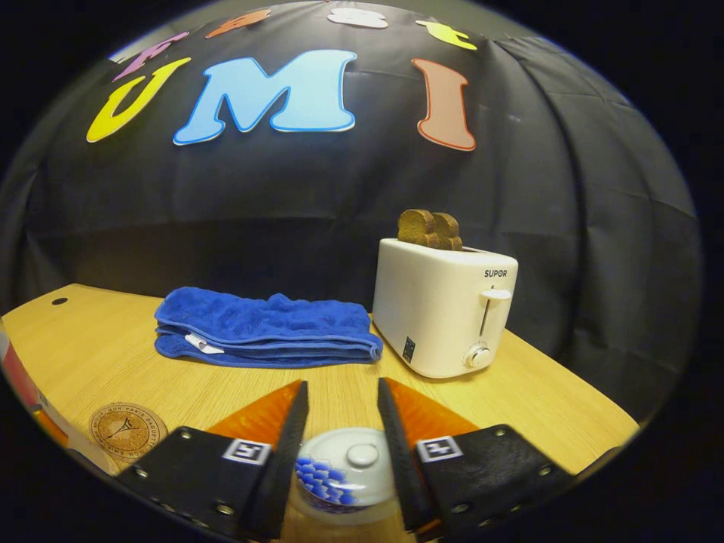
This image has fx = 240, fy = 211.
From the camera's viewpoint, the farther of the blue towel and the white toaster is the blue towel.
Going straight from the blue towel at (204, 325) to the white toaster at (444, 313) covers 292 millimetres.
